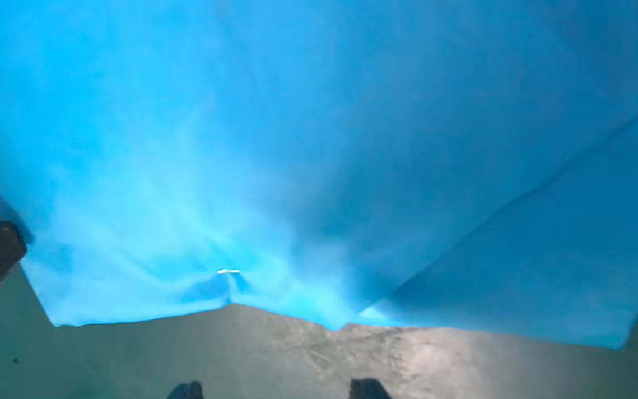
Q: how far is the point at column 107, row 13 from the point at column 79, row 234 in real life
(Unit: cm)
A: approx. 7.8 cm
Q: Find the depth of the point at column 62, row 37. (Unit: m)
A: approx. 0.115 m
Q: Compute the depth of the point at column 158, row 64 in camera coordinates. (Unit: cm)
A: approx. 11.1 cm
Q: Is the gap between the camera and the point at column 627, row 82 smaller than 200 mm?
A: yes
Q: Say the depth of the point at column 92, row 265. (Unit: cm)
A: approx. 14.3 cm
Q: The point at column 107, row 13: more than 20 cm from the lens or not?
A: no
